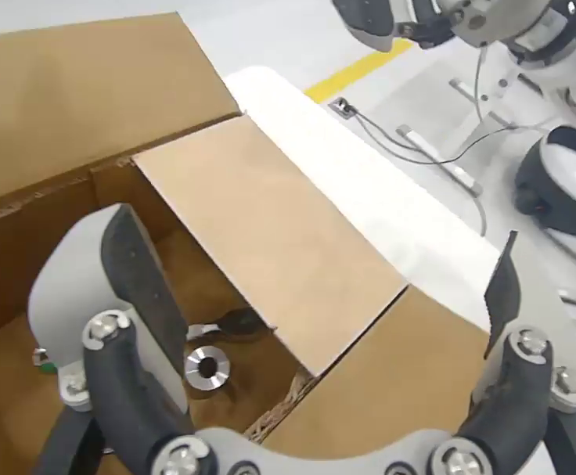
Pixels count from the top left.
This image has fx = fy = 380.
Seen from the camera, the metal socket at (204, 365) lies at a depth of 35.0 centimetres.
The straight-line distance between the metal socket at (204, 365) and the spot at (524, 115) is 257.9 centimetres.
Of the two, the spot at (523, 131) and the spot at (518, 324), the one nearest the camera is the spot at (518, 324).
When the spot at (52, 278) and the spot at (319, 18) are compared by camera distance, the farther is the spot at (319, 18).
